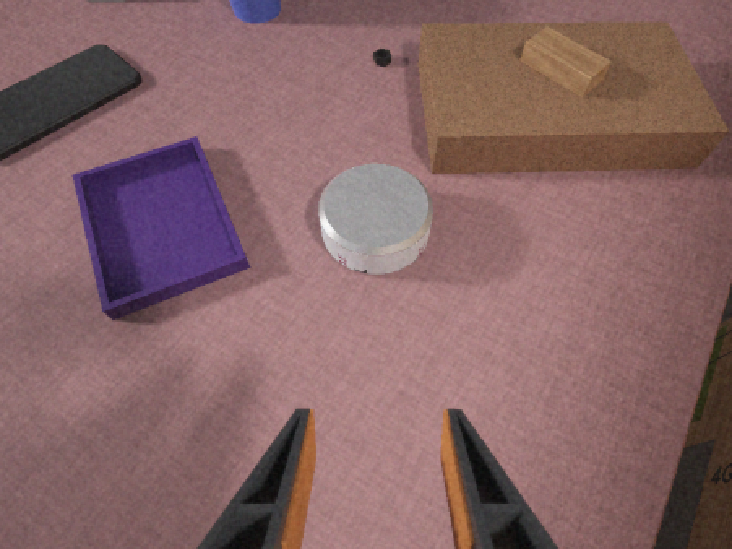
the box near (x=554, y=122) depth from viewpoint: 36.7 cm
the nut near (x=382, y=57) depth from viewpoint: 46.4 cm
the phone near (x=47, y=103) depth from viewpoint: 43.5 cm
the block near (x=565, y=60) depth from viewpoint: 37.6 cm
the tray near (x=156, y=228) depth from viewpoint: 37.1 cm
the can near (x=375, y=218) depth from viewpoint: 33.3 cm
